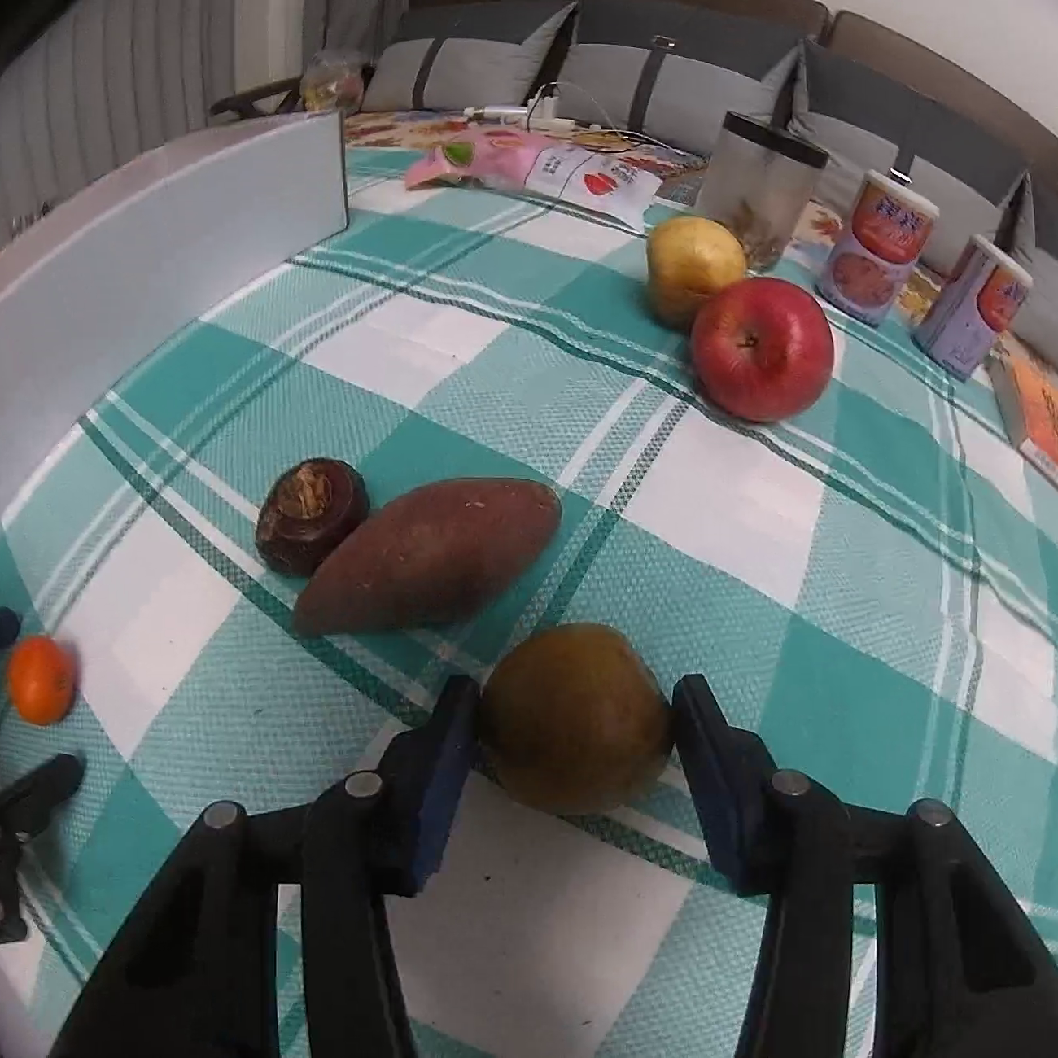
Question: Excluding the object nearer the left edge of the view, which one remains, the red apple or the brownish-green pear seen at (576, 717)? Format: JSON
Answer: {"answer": "the red apple"}

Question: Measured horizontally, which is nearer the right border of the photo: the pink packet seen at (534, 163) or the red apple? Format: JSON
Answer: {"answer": "the red apple"}

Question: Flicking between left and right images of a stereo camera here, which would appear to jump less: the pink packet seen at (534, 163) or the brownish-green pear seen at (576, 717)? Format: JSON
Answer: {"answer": "the pink packet"}

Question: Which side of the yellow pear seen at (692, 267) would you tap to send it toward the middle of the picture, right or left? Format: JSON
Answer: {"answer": "right"}

